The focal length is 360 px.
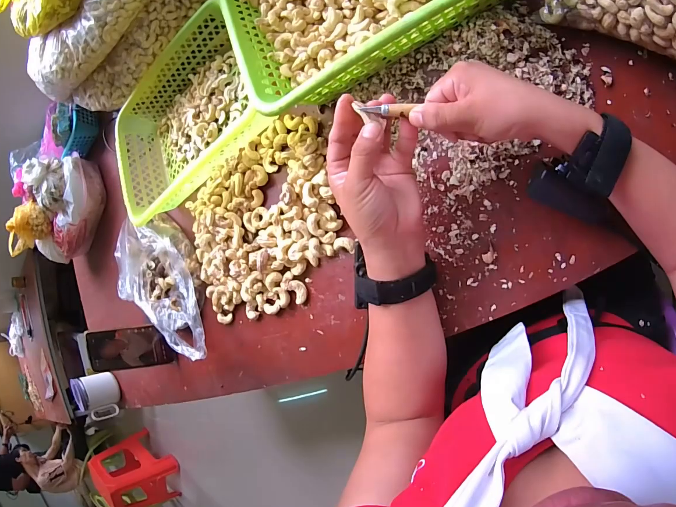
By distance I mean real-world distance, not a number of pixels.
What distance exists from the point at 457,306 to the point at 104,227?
818 mm

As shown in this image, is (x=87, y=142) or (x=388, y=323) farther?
(x=87, y=142)

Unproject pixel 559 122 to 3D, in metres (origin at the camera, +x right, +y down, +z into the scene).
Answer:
(0.149, -0.085, 0.194)

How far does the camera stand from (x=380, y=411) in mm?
334

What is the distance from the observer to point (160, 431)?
69.11 inches

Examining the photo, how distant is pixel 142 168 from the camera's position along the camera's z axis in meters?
0.56

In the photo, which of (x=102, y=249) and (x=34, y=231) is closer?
(x=34, y=231)

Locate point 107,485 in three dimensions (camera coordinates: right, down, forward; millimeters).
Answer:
(-1213, 1284, 1326)

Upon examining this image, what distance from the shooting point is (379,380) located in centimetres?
33.2

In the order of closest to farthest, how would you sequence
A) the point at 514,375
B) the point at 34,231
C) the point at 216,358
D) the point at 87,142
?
the point at 514,375, the point at 216,358, the point at 34,231, the point at 87,142

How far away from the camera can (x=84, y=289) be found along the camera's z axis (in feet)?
2.80

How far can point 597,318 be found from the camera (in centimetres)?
30.6

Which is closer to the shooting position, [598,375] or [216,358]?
[598,375]

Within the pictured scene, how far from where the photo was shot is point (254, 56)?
358 millimetres

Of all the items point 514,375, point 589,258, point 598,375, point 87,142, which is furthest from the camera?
point 87,142

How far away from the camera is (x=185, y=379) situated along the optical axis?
0.60 m

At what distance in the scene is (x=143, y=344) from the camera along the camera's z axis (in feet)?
1.88

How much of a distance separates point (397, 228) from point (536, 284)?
14.9 centimetres

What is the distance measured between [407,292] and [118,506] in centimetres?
228.8

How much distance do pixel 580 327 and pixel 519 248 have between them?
10.4cm

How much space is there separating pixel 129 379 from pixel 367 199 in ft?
2.63

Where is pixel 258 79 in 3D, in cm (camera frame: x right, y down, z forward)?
(-8.7, -19.1, 35.4)

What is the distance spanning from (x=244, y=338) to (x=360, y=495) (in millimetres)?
311
